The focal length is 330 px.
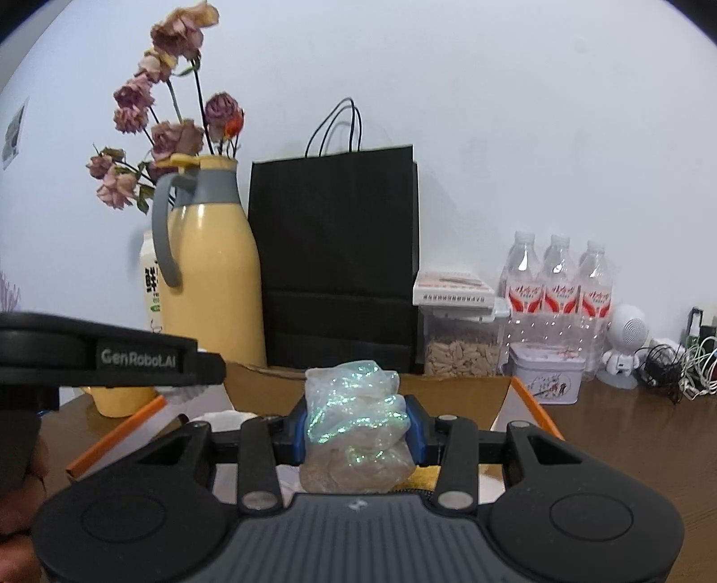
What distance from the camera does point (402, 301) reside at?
0.42 metres

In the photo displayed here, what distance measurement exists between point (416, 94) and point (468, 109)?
0.291ft

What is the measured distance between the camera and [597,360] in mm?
437

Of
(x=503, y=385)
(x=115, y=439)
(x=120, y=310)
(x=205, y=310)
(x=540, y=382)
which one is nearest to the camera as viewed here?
(x=115, y=439)

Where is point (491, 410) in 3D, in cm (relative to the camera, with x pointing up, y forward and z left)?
(-9.0, 32.1, -13.8)

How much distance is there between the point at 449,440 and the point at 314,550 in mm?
51

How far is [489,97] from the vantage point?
1.400 ft

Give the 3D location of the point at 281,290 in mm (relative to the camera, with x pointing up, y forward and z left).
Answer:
(49, 479, 114)

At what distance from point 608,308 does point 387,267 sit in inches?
13.89

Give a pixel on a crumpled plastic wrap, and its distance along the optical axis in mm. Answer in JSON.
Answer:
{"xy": [354, 422], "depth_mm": 112}

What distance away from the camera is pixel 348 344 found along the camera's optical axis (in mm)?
462

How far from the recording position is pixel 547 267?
1.487 ft

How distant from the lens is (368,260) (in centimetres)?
43.0

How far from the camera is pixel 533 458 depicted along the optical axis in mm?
68

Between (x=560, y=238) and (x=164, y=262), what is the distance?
53.4 cm

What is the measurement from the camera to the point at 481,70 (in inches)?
16.31

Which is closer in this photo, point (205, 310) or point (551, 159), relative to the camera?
point (205, 310)

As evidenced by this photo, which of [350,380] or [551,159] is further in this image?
[551,159]
